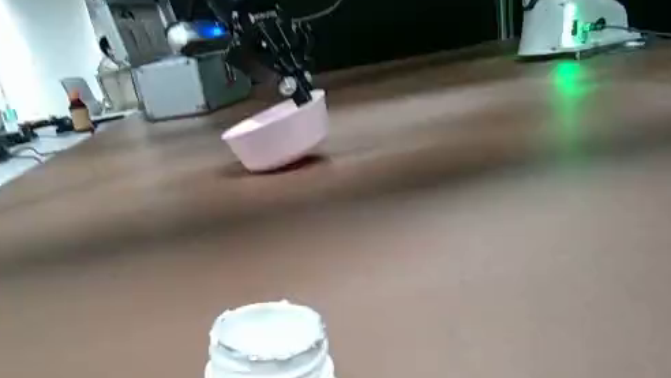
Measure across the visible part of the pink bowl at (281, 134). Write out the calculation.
True size ~ 10.1 cm
Opposite edges: (238, 155), (326, 114)
Apparent size = sqrt((326 - 238)**2 + (155 - 114)**2) = 97 px
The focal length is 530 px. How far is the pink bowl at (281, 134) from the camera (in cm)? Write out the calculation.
Depth = focal length * true size / apparent size = 530 * 10.1 / 97 = 55.2 cm
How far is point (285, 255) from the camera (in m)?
0.34
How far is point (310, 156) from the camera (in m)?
0.59
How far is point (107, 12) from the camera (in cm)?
115.4
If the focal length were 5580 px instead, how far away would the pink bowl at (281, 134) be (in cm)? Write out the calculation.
Depth = focal length * true size / apparent size = 5580 * 10.1 / 97 = 581.0 cm
